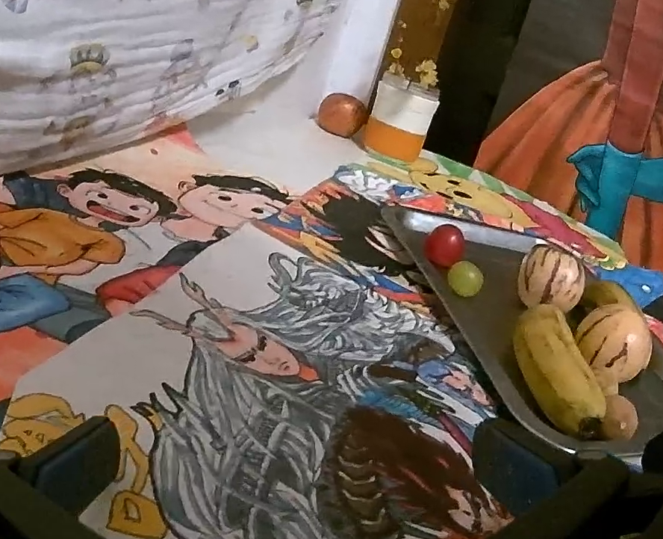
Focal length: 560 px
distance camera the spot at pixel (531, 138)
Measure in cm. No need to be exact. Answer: 94 cm
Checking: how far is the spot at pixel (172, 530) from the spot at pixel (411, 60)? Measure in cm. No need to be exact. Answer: 75 cm
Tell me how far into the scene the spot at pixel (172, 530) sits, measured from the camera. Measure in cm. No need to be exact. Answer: 14 cm
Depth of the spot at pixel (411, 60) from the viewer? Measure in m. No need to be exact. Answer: 0.76 m
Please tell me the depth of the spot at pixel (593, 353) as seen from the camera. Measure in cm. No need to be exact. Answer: 32 cm
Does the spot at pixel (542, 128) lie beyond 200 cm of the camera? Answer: nope
